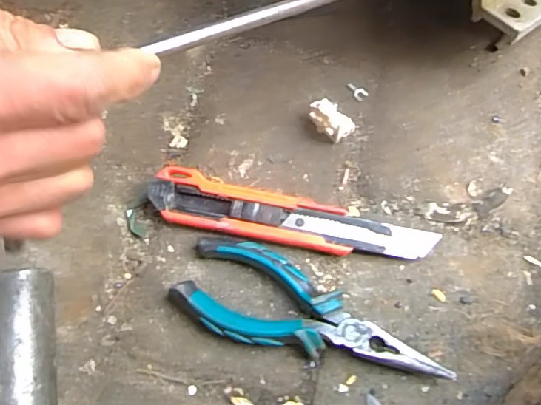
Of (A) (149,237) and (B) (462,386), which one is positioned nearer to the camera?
(B) (462,386)

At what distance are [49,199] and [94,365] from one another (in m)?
0.138

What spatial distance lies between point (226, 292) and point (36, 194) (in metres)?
0.141

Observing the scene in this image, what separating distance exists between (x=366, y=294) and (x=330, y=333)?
0.038 metres

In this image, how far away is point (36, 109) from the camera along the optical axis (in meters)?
0.155

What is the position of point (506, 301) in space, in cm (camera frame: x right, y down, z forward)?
(14.3, 6.0, 28.7)

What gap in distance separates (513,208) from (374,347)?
13.5cm

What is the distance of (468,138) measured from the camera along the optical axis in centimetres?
33.2

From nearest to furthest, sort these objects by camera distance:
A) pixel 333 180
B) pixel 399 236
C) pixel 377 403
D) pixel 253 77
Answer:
pixel 377 403, pixel 399 236, pixel 333 180, pixel 253 77

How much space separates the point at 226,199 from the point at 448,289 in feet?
0.488

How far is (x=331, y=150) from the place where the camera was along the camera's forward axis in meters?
0.333

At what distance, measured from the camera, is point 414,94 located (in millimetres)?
351

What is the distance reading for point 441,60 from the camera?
0.363 m

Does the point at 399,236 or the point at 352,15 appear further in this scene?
the point at 352,15

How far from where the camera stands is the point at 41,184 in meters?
0.185

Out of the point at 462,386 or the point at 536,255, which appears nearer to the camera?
the point at 462,386

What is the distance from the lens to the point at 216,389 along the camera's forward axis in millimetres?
276

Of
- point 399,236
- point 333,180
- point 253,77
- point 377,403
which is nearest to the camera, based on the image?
point 377,403

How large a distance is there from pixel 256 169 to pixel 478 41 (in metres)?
0.202

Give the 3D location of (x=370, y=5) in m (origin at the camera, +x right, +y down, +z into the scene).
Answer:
(0.083, -0.164, 0.394)

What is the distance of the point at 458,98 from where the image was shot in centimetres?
34.5

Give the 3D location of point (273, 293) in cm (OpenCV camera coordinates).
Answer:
(0.2, 5.7, 29.4)

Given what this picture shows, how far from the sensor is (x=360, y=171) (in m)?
0.326
